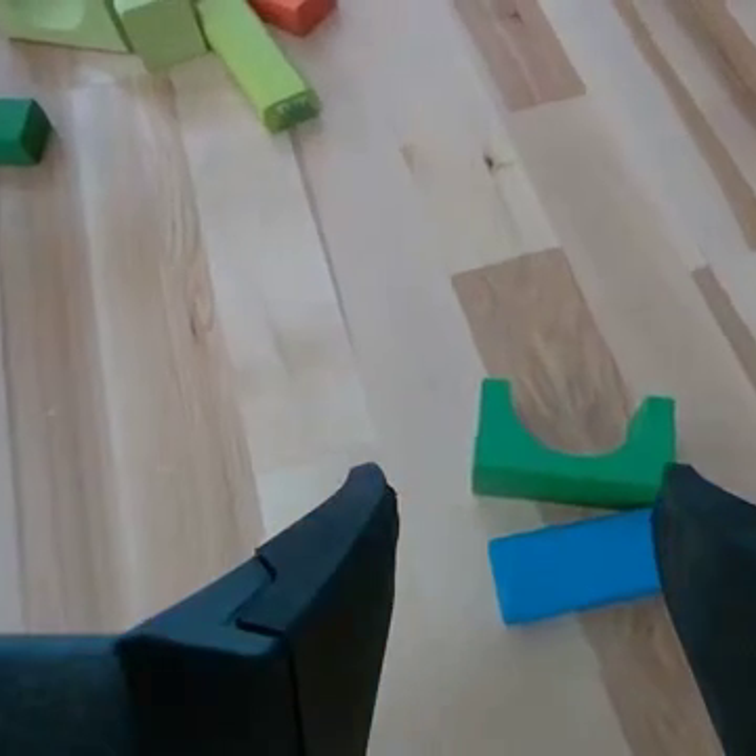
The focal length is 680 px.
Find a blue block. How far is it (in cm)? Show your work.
Position in the image: (568, 568)
Endpoints: (567, 524), (584, 609)
Apparent size = √((584 - 567)² + (609 - 524)²) = 87 px
True size ≈ 2.5 cm
Distance from the camera = focal length · true size / apparent size = 680 · 2.5 / 87 = 19.5 cm
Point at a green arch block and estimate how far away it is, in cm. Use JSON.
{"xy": [572, 477], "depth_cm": 20.0}
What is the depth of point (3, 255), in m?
0.263
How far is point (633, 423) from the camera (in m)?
0.217
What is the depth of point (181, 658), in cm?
4.1
